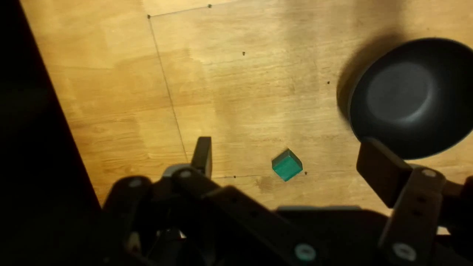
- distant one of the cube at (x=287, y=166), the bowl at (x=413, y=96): The cube.
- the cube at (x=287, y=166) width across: 5.5 cm.
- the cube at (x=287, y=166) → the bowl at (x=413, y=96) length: 25.0 cm.
